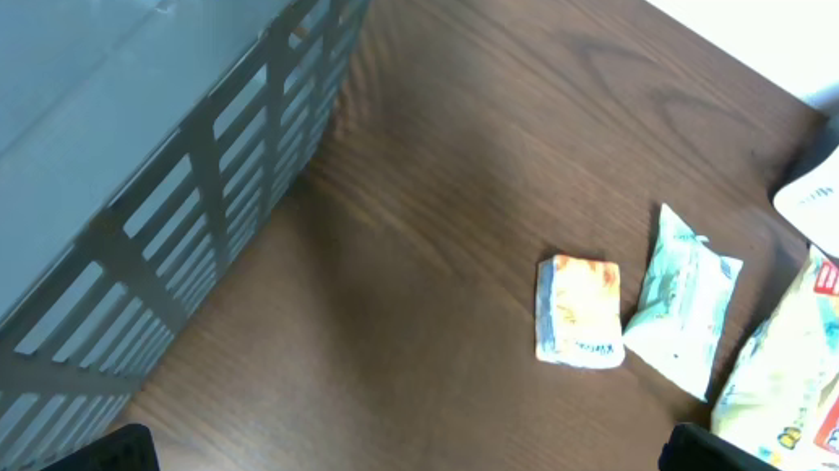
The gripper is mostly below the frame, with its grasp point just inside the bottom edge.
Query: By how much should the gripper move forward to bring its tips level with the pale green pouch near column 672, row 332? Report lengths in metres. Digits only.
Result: 0.236
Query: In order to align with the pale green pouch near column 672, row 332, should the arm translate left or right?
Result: right
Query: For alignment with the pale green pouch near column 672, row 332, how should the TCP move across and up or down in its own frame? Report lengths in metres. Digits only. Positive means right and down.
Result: (0.186, 0.127)
